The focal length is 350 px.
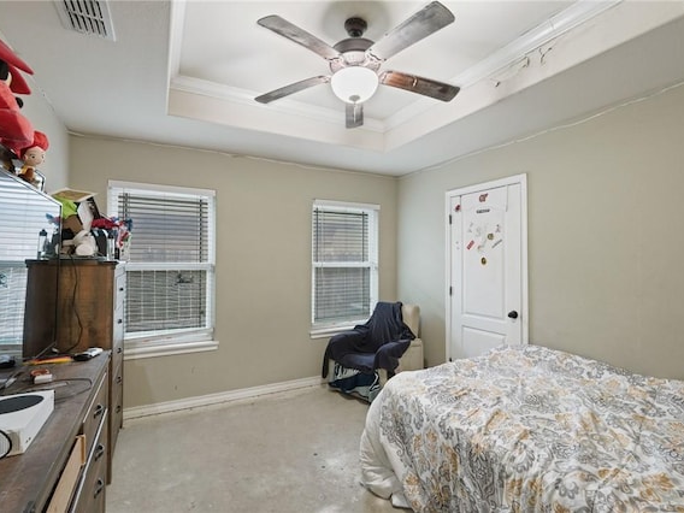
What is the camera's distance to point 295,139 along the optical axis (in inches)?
122

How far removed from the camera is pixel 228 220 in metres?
3.48

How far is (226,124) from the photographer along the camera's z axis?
110 inches

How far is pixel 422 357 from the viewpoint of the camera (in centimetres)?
377

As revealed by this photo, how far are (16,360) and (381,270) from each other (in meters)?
3.59

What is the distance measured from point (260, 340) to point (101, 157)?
7.25ft

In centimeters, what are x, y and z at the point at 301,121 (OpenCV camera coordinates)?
(-36, -119, 310)

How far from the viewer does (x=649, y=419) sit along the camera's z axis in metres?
1.77

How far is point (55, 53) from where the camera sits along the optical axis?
5.96 feet

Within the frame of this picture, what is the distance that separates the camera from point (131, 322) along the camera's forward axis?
10.3 ft

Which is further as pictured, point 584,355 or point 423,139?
point 423,139

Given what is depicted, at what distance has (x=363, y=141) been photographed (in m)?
3.41

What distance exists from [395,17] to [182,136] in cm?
199

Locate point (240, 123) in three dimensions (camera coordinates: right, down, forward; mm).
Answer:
(-829, -1080, 2848)

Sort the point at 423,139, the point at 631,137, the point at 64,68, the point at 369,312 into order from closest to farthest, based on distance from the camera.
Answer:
the point at 64,68
the point at 631,137
the point at 423,139
the point at 369,312

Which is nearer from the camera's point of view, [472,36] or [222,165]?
[472,36]

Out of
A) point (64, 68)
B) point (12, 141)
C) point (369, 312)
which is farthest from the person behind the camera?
point (369, 312)

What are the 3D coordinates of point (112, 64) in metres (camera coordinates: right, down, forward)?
(-1.27, -1.06, 1.93)

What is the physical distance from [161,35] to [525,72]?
2.12 meters

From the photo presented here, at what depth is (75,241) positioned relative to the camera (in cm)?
205

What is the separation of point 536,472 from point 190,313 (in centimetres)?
303

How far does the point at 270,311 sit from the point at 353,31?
262cm

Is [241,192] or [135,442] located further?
[241,192]
